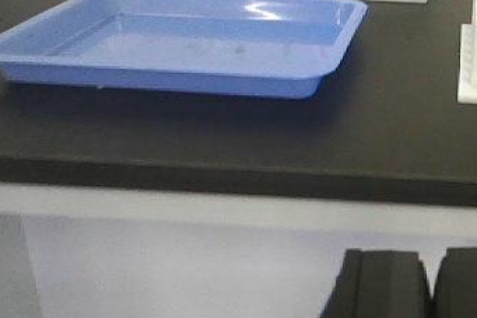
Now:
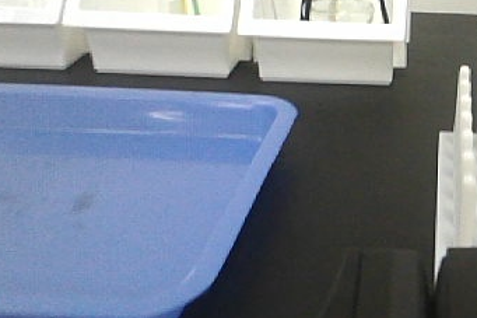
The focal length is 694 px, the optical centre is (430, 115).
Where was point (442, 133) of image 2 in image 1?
[464, 25]
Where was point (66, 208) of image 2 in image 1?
[229, 52]
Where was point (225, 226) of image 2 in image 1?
[335, 49]
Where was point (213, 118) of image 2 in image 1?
[310, 11]
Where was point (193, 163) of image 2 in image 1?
[301, 35]
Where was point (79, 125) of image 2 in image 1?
[222, 14]
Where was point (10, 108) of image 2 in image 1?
[177, 2]
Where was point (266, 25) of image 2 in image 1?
out of view
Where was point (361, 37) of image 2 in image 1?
out of view
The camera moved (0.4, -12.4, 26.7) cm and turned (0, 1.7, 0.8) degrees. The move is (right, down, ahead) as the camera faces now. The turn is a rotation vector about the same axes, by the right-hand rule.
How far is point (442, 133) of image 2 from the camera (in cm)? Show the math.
In image 1: (464, 25)
Lens distortion: small
Without the rotation = (464, 25) rotated by (0, -1.7, -0.8) degrees = (442, 25)
Shift in y = 25 - 133 = -108 px
Pixels from centre = 25 - 115 = -90 px
Depth = (focal length · move down - pixels from centre · move ahead) / shift = (694 · (-12.4) - (-90) · 26.7) / (-108) = (-8605.6 - (-2403)) / (-108) = -6202.6 / (-108) = 57.4 cm
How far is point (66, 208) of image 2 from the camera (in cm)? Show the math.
In image 1: (229, 52)
Lens distortion: small
Without the rotation = (229, 52) rotated by (0, -1.7, -0.8) degrees = (206, 54)
Shift in y = 54 - 208 = -154 px
Pixels from centre = 54 - 115 = -61 px
Depth = (focal length · move down - pixels from centre · move ahead) / shift = (694 · (-12.4) - (-61) · 26.7) / (-154) = (-8605.6 - (-1628.7)) / (-154) = -6976.9 / (-154) = 45.3 cm
